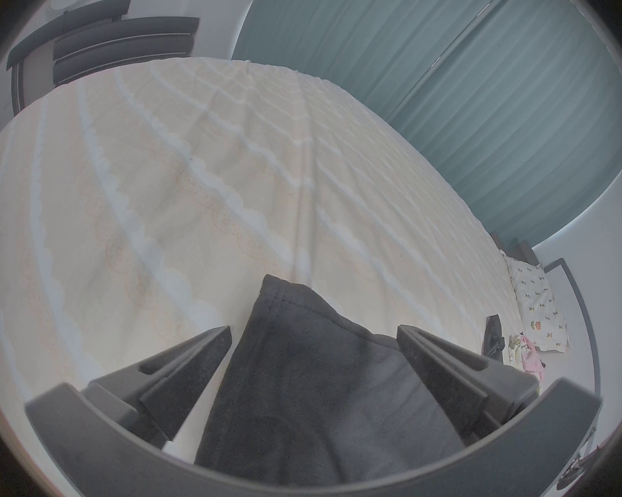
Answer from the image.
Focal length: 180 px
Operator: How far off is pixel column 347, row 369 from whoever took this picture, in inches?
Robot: approx. 4.4 inches
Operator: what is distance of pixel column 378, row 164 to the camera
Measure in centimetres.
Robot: approx. 35.0 centimetres
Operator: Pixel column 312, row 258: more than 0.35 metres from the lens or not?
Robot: no
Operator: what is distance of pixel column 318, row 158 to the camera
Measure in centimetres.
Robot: approx. 24.0 centimetres
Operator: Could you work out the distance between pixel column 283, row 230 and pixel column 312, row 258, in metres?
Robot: approx. 0.034 metres
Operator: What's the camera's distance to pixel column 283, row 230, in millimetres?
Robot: approx. 151 millimetres
